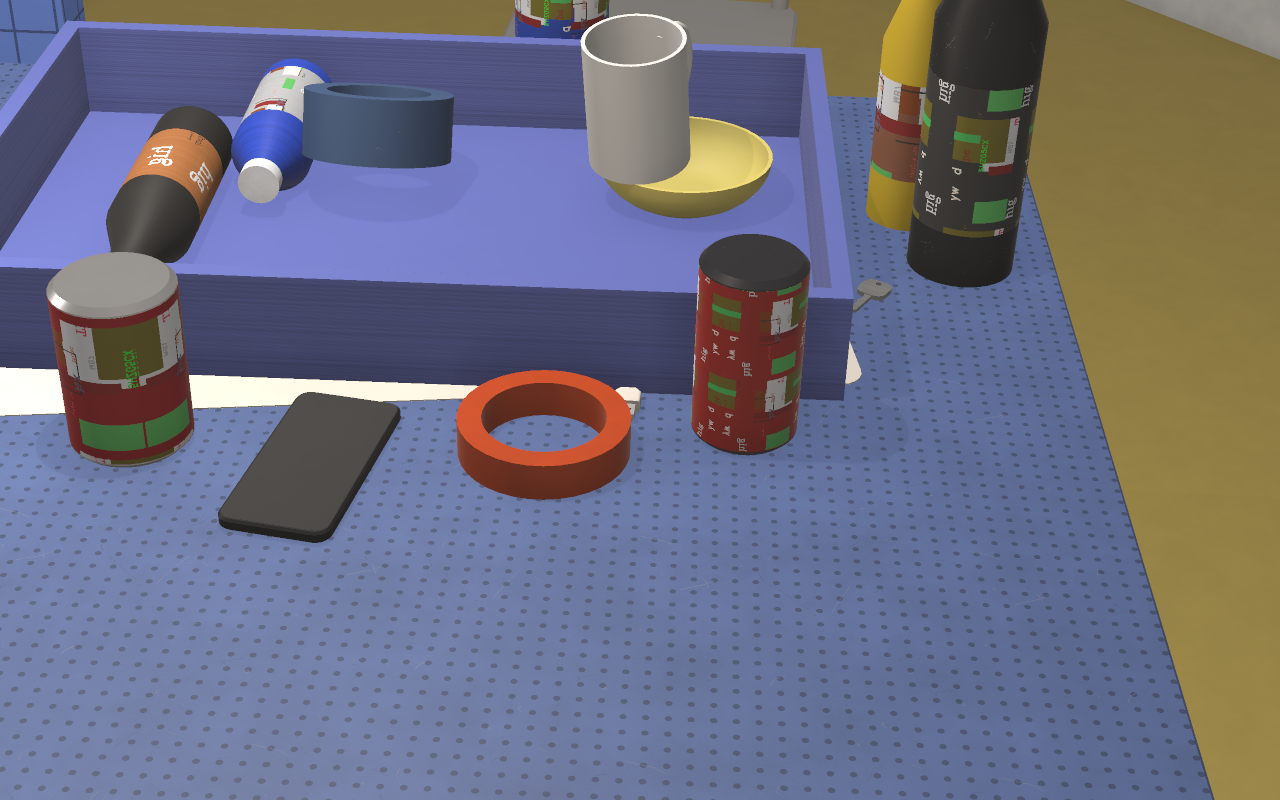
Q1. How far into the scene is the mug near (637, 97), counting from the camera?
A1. 1.35 meters

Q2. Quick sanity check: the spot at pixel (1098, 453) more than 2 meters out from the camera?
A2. no

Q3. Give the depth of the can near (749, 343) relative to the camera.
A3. 1.13 meters

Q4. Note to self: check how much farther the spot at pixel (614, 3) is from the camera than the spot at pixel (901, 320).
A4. 1.71 meters

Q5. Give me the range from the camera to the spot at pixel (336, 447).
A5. 1.16 meters

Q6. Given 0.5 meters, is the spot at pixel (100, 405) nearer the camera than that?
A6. no

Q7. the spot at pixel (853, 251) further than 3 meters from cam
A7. no

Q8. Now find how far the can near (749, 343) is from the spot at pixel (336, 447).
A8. 0.26 meters

